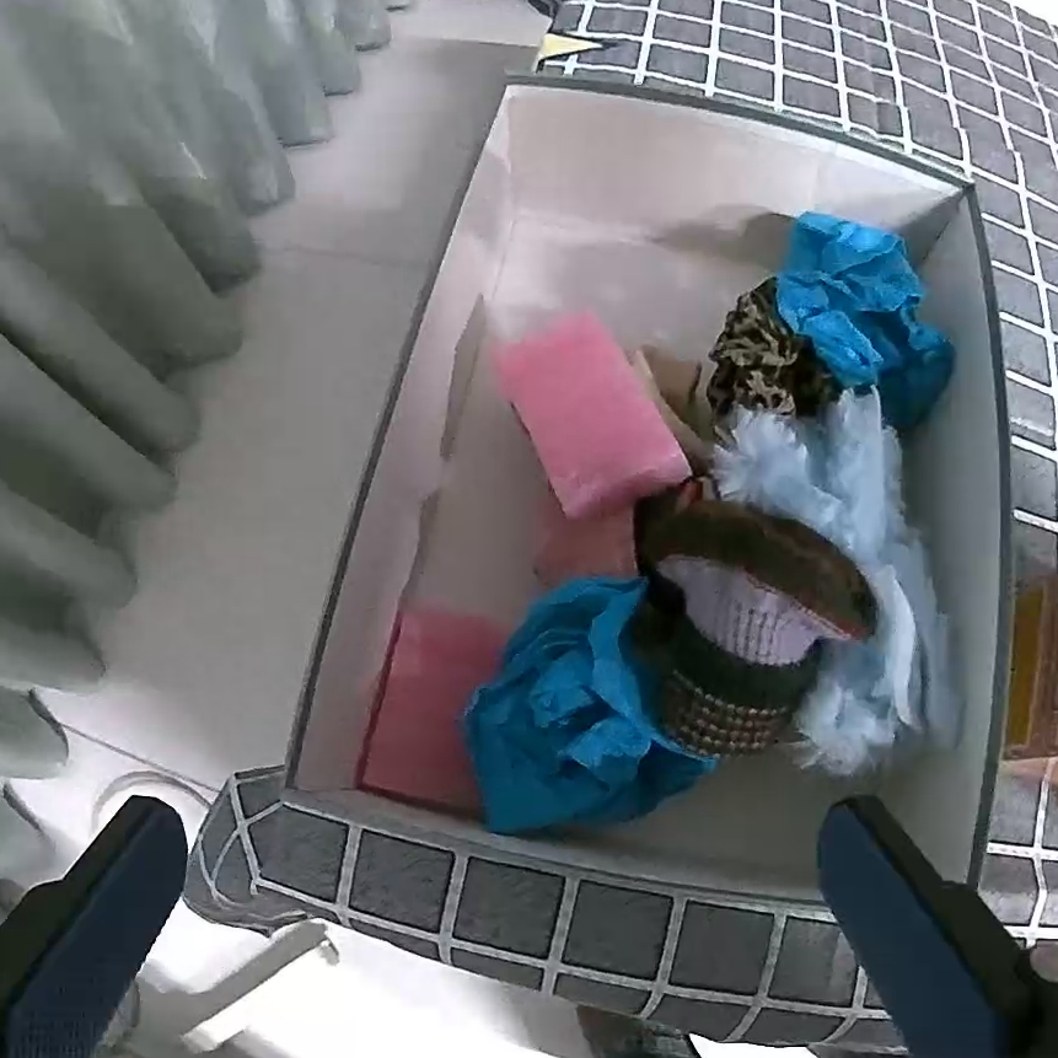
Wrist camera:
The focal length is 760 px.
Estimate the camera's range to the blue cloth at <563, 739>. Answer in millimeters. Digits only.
226
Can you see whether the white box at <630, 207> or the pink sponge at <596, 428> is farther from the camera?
white box
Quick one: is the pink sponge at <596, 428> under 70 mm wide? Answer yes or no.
Yes.
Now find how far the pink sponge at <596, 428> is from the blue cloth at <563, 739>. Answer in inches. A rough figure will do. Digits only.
4
